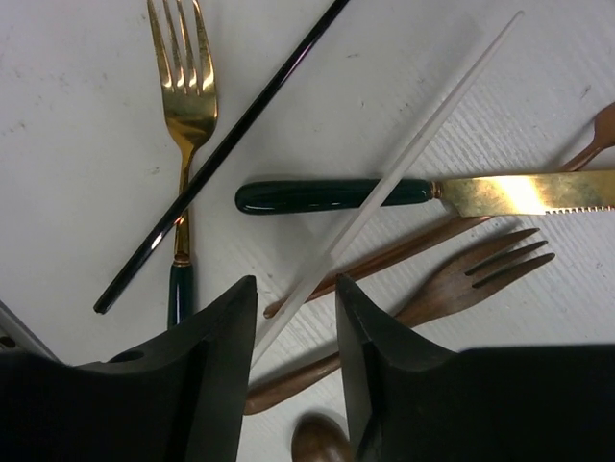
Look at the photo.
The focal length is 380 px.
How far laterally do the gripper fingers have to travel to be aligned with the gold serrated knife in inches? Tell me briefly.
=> I'd say 4.3 inches right.
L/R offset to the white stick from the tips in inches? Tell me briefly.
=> 0.4 inches right or so.
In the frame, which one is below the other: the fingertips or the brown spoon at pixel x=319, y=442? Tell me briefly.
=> In the frame, the brown spoon at pixel x=319, y=442 is below the fingertips.
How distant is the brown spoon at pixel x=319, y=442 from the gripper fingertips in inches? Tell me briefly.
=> My estimate: 3.9 inches.
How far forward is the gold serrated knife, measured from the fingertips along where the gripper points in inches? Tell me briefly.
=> That'd be 1.0 inches.
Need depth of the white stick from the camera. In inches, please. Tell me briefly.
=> It's roughly 6.9 inches from the lens.
